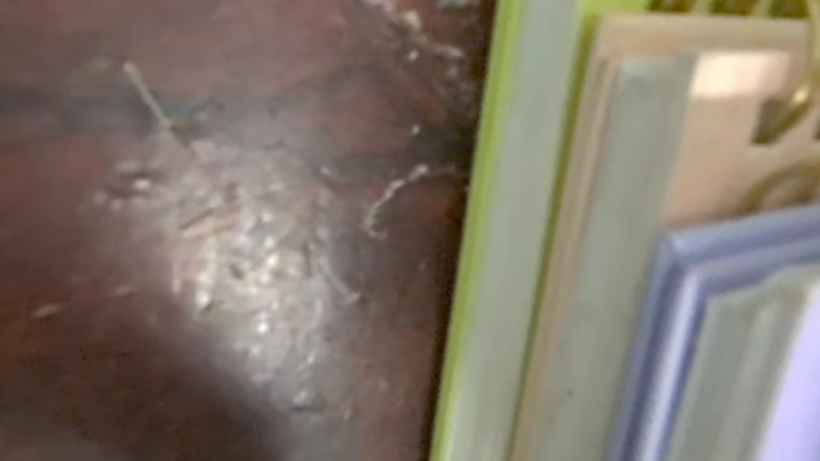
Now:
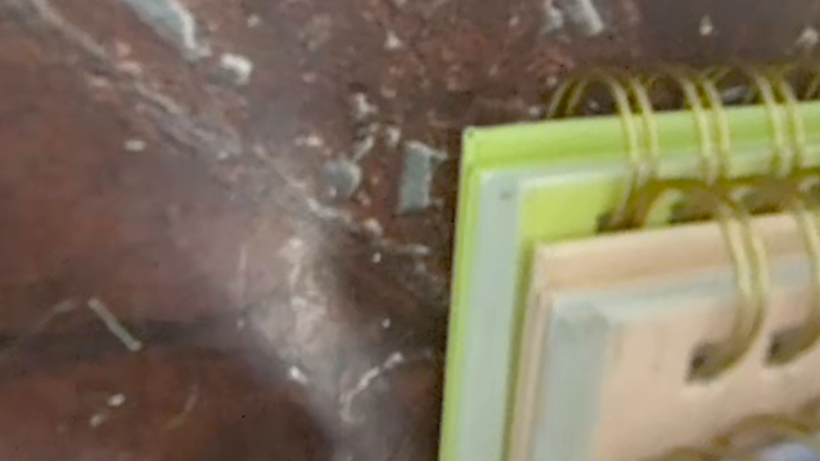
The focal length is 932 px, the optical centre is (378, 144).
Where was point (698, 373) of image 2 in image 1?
[761, 134]
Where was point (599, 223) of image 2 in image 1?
[651, 5]
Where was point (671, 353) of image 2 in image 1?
[744, 105]
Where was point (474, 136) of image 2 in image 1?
out of view
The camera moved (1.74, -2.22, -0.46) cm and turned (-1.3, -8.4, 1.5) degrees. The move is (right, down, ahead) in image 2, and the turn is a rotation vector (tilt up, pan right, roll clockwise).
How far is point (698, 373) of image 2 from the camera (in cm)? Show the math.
In image 1: (761, 134)
Lens distortion: small, but non-square pixels can throw off triangulation
Estimated depth ≈ 8.2 cm
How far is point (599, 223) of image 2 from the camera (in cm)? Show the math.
In image 1: (651, 5)
Lens distortion: small, but non-square pixels can throw off triangulation
Estimated depth ≈ 8.9 cm
